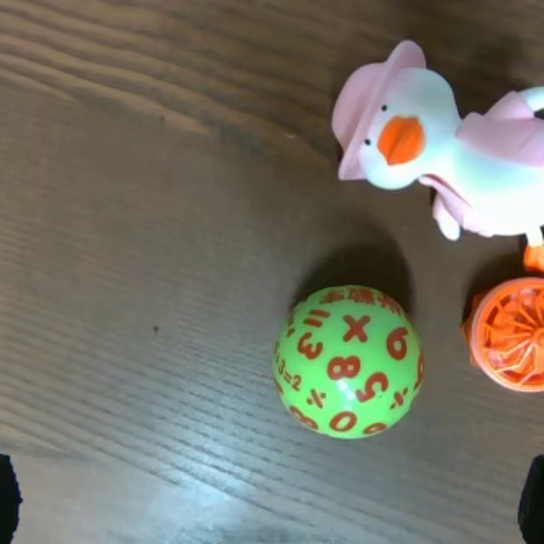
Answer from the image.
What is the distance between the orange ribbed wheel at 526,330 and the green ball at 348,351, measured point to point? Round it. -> 0.09 m
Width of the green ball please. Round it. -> 0.06 m
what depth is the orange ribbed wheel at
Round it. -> 0.24 m
